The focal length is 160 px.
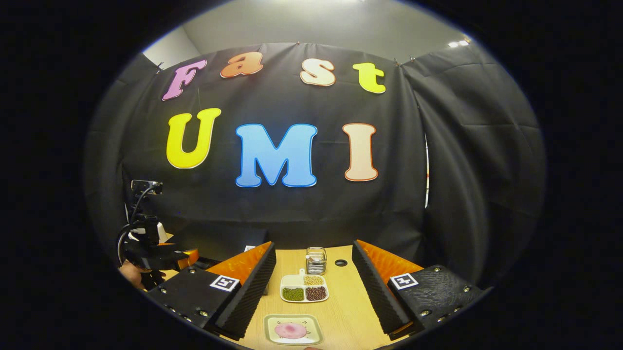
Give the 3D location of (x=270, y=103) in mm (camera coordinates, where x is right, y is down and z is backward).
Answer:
(-178, -359, -565)

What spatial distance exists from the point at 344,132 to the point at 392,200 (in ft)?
1.463

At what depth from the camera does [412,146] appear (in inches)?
26.64

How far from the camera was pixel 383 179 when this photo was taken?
27.62 inches

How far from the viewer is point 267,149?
23.11 inches

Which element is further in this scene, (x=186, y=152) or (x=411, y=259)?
(x=411, y=259)

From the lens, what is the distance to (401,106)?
2.174ft

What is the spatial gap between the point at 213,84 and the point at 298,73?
1.376ft

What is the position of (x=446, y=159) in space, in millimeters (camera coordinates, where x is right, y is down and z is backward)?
(651, -109, -548)

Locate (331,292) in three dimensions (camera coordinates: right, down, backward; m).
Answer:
(0.062, 0.442, -0.392)

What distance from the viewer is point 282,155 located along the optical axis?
1.969 ft

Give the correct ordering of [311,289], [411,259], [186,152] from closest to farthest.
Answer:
[311,289], [186,152], [411,259]

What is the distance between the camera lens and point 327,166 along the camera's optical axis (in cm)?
64.4

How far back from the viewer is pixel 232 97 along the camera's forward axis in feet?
1.734

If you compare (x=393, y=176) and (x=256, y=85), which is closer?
(x=256, y=85)

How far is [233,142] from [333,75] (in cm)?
59.0

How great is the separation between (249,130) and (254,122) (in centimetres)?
4.2

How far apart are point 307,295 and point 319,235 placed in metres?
0.345

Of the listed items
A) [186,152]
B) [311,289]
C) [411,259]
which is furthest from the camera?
[411,259]

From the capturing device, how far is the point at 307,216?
660 millimetres

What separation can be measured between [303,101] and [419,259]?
45.70 inches

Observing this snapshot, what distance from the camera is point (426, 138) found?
2.189 ft
